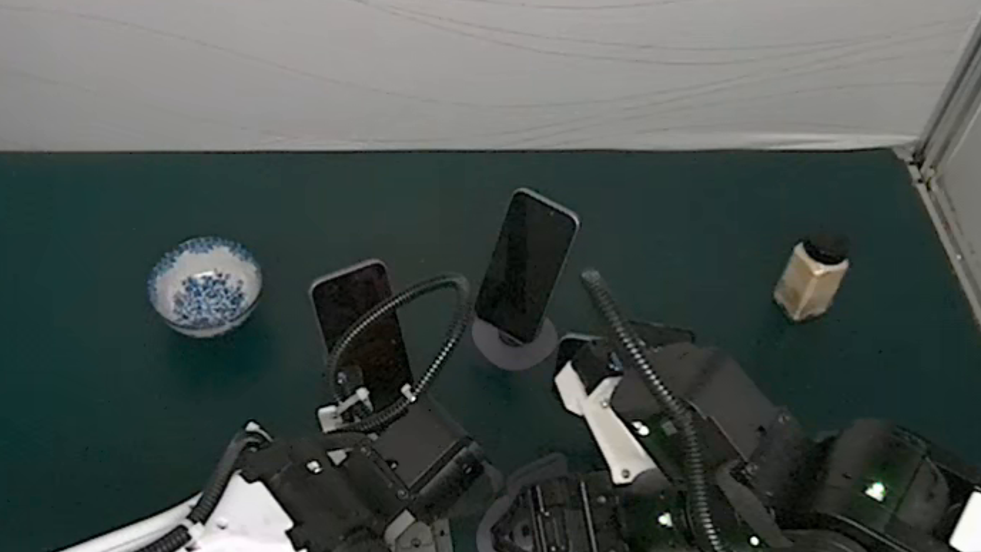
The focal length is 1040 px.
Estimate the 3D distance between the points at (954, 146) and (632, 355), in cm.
91.5
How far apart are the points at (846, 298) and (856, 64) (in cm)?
28.9
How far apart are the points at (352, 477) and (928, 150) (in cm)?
95.0
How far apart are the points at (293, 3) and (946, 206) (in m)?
0.820
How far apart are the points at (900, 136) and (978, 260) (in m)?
0.174
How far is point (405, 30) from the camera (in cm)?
113.8
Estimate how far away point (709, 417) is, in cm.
52.7
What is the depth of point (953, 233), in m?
1.241
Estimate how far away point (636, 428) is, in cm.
56.1
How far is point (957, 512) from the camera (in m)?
0.488
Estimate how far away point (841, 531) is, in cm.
49.3
